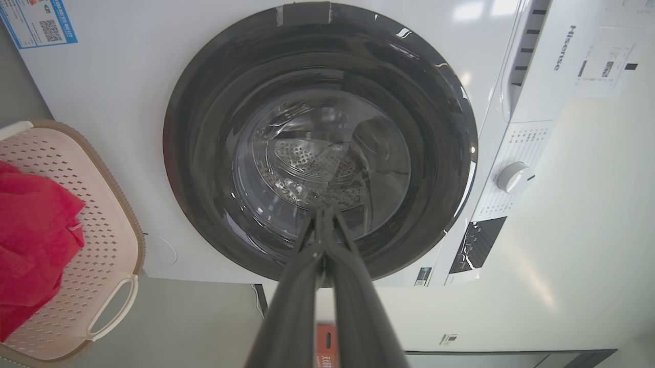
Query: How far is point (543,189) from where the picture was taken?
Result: 54.3 centimetres
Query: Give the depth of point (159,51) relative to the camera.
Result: 31.4 centimetres
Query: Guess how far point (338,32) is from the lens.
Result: 27.2 centimetres
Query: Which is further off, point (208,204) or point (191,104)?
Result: point (208,204)
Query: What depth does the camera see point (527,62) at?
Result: 31.0 centimetres
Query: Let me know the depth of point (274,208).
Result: 46.9 centimetres
